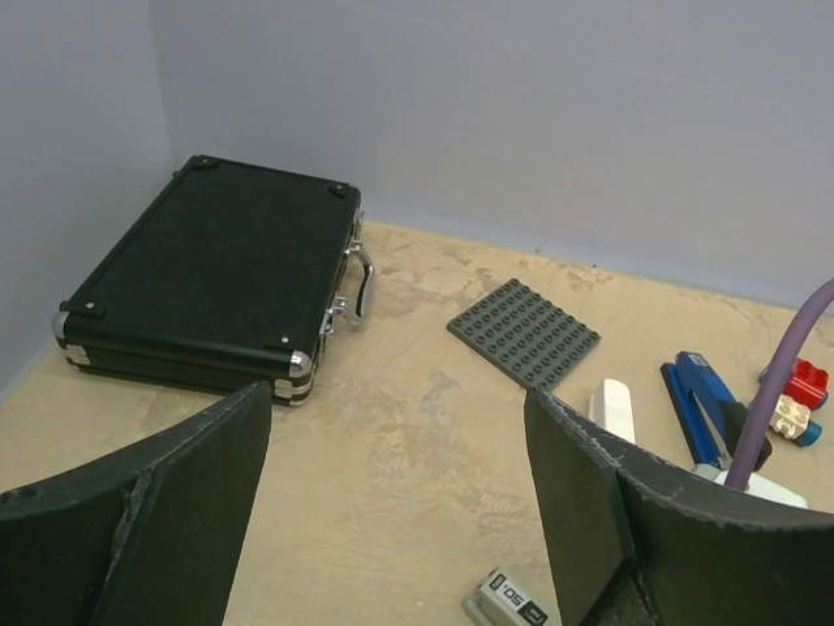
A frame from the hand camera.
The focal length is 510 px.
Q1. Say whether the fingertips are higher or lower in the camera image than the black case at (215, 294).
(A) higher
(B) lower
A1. (B) lower

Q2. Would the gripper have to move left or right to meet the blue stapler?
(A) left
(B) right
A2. (B) right

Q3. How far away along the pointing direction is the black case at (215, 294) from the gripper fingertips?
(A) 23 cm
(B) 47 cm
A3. (A) 23 cm

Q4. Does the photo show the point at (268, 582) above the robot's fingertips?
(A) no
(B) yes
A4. (A) no

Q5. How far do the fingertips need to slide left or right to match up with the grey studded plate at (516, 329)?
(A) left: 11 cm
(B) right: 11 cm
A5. (B) right: 11 cm

